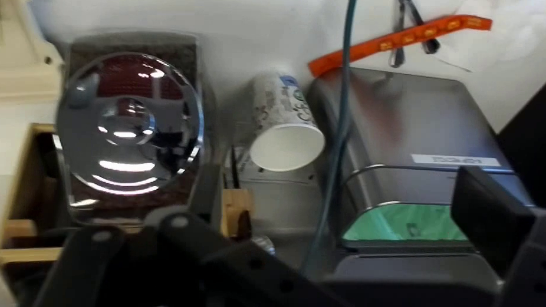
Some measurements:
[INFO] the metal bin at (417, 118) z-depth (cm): 54
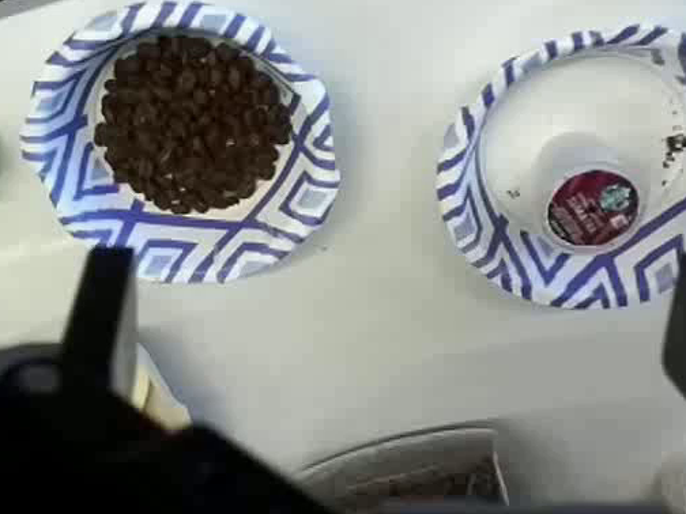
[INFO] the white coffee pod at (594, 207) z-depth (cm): 47
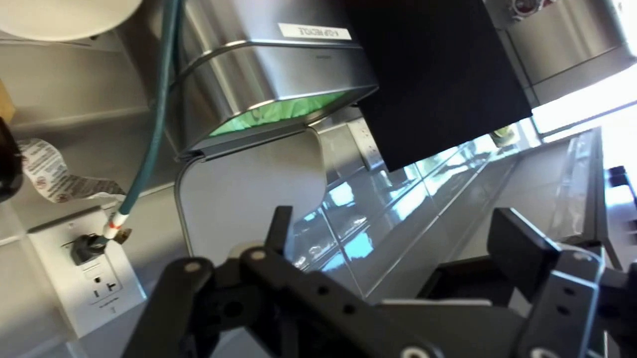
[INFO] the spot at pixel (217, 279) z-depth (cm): 11
